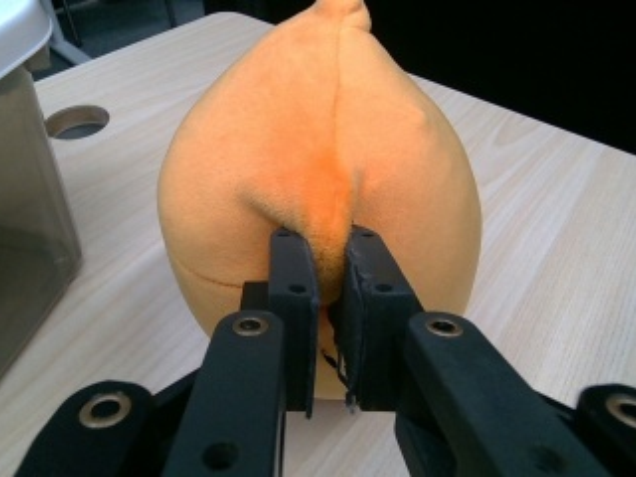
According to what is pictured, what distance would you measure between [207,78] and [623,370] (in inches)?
14.22

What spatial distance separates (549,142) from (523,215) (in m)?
0.101

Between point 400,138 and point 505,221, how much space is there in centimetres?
19.5

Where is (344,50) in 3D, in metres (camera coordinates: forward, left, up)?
(0.118, -0.007, 0.051)

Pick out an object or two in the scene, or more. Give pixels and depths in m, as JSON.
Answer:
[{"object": "orange plush toy", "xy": [330, 158], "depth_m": 0.107}]

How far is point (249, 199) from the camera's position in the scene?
100 mm

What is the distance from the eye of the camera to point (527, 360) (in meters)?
0.218

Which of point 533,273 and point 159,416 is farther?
point 533,273

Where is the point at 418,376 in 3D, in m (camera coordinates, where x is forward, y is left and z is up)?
(0.068, -0.015, -0.021)

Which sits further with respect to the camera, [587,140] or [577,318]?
[587,140]

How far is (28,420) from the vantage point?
17.3 centimetres

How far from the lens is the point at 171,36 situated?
0.436m

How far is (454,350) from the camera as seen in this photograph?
67 millimetres

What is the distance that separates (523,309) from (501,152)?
147mm

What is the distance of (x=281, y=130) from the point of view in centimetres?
10.7

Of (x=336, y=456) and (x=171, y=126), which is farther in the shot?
(x=171, y=126)

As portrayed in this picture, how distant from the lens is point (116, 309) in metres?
0.213

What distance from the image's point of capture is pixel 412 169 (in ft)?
0.384
